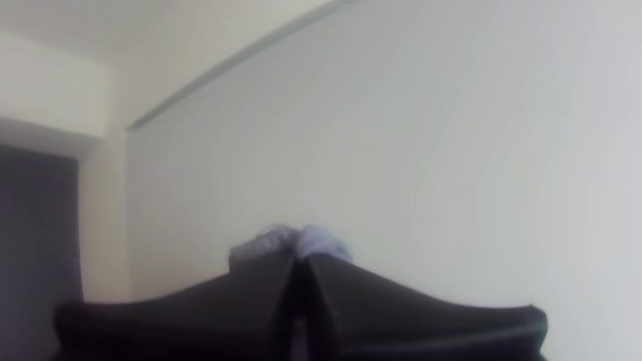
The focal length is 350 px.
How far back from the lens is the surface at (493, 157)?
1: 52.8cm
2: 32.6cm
1
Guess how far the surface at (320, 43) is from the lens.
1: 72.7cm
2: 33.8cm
1
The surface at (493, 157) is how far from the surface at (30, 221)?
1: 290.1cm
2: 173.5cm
2
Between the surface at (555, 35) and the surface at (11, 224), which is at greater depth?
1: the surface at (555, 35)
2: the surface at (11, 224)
2
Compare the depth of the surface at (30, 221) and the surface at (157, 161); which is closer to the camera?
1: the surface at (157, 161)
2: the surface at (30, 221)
1
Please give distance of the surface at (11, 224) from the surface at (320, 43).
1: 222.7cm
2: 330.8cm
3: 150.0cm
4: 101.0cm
3
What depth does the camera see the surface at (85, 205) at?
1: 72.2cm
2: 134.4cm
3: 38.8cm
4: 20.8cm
2
